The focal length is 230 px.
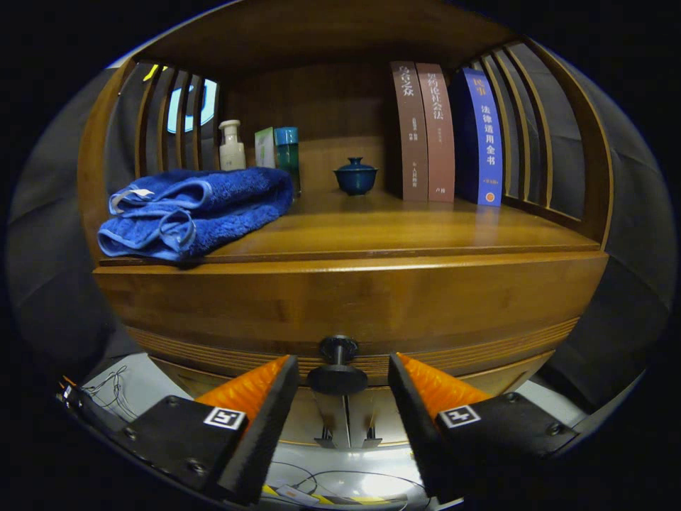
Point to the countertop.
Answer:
(396, 226)

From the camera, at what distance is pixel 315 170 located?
43.7 centimetres

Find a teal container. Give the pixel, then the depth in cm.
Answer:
[287, 152], 32.4 cm

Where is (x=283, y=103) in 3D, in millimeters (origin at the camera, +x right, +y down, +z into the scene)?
(-120, -367, 373)

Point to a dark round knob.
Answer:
(337, 368)

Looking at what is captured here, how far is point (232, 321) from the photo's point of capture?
0.139 meters

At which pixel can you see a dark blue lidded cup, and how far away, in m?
(356,177), 0.326 m

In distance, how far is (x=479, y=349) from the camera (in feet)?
0.460

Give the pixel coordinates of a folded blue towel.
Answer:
[189, 209]

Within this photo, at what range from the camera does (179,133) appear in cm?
25.8

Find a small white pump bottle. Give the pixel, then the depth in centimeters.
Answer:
[231, 146], 31.6 centimeters

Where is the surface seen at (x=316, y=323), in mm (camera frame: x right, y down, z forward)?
(-15, 48, 135)

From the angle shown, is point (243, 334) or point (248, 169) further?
point (248, 169)

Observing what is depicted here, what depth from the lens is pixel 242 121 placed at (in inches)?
15.42

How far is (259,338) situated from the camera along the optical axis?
0.143m

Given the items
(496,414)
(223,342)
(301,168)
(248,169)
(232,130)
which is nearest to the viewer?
(496,414)

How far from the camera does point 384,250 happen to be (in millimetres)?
130

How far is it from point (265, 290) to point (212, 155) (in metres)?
0.435

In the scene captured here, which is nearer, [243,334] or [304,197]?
[243,334]

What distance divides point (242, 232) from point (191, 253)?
0.172 ft

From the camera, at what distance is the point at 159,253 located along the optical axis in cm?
13.3

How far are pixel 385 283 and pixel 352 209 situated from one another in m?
0.144

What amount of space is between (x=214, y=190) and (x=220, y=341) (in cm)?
12.7
